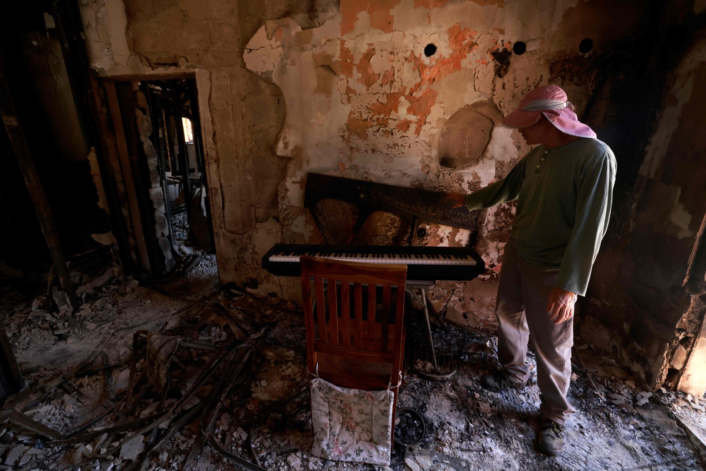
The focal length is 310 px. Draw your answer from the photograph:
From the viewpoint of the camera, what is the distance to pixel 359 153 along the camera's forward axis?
2.86 m

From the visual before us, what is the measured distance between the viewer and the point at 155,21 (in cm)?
291

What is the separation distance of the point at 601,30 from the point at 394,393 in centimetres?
299

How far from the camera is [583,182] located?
1592mm

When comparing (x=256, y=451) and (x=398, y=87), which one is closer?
(x=256, y=451)

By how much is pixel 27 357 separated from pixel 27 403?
772 millimetres

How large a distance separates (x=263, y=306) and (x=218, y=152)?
173 cm

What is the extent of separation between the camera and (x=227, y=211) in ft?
11.0

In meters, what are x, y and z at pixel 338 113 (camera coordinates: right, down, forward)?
(-0.13, -1.12, 2.80)

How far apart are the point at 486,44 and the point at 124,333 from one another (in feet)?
13.8

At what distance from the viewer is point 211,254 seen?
4.96m

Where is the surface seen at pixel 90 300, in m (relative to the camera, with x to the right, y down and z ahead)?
(-2.92, 0.73, 3.40)

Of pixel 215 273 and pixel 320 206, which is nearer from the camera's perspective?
pixel 320 206

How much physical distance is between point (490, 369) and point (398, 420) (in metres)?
1.00

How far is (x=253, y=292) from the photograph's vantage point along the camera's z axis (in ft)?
11.9

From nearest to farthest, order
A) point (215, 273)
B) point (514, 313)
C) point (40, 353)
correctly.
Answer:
point (514, 313)
point (40, 353)
point (215, 273)

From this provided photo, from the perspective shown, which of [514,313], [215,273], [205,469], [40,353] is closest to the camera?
[205,469]

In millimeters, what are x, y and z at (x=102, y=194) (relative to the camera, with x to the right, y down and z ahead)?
(-2982, -483, 3635)

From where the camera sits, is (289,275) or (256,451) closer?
(256,451)

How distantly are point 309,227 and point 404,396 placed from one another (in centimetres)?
179

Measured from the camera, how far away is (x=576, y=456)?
6.12 ft

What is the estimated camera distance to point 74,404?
2199 millimetres

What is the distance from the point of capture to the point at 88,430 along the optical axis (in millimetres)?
1996
